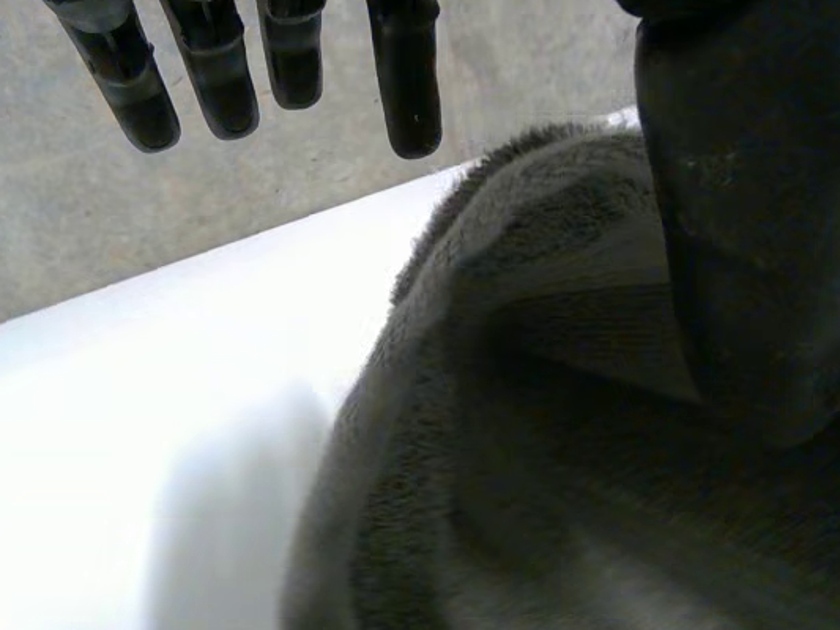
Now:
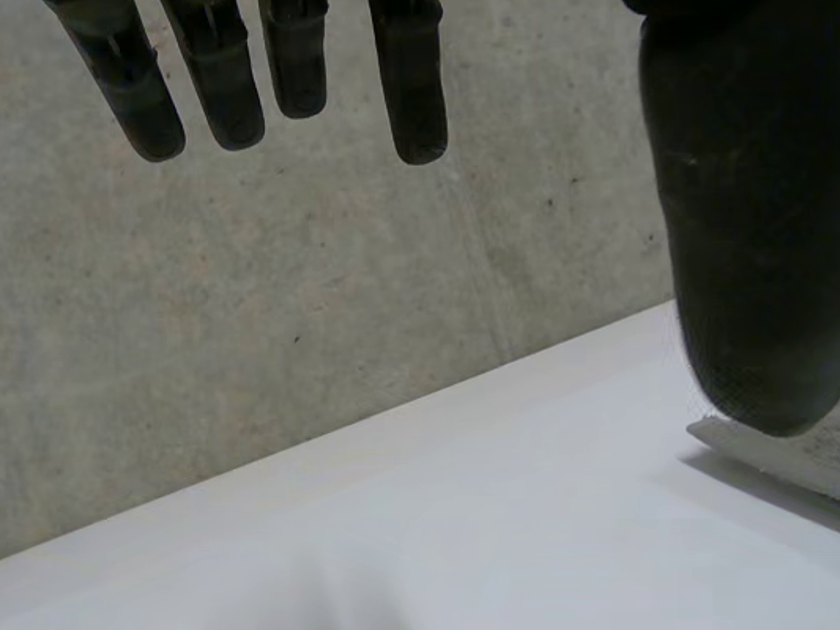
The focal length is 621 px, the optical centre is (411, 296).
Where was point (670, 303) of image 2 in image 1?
[635, 108]
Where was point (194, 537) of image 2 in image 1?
[146, 320]
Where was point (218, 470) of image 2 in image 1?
[166, 260]
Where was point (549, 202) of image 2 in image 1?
out of view
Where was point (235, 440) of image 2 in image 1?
[182, 230]
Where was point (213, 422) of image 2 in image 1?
[158, 211]
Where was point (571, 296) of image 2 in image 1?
[536, 95]
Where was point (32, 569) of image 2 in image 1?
out of view
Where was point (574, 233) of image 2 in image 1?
[546, 24]
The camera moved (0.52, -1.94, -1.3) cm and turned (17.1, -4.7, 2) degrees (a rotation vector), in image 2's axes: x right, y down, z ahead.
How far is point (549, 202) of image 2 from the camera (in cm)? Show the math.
In image 1: out of view, so can't triangulate
Depth ≈ 68.3 cm
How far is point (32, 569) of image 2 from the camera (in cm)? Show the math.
In image 1: out of view, so can't triangulate
Depth ≈ 48.6 cm
